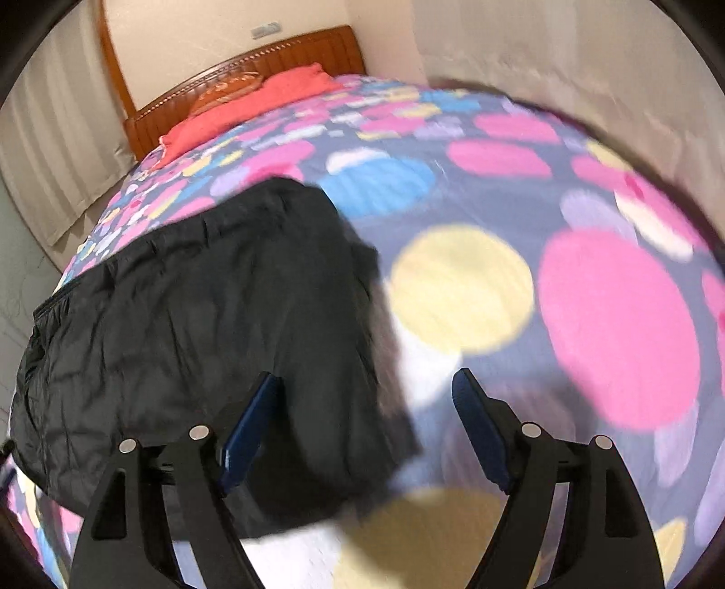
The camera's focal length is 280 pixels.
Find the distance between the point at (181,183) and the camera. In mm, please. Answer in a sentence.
In camera coordinates, the point at (181,183) has a depth of 536mm.

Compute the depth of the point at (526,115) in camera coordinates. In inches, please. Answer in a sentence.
Seen from the camera, the point at (526,115) lies at a depth of 14.7in.

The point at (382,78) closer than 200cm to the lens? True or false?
true

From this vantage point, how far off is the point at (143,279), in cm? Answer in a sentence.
In camera coordinates, the point at (143,279) has a depth of 19.9cm.

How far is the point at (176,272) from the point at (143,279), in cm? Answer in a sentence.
The point at (176,272) and the point at (143,279) are 4.9cm apart.

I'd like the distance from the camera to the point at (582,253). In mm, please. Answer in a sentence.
The point at (582,253) is at a depth of 170mm.

